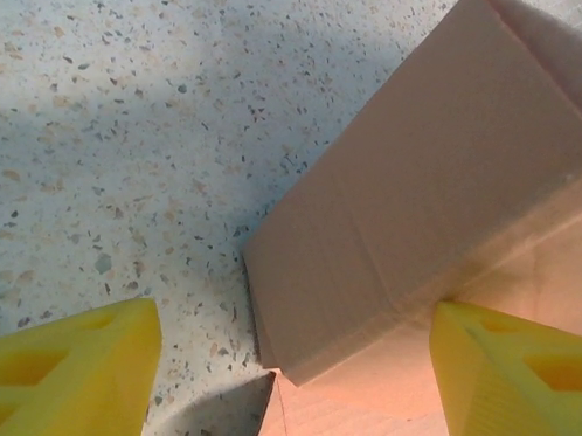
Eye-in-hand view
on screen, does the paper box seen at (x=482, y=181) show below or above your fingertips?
Above
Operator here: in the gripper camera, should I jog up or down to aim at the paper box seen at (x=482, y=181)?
Up
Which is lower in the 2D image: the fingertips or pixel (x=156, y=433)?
Pixel (x=156, y=433)
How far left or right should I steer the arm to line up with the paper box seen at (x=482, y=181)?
3.3 cm right
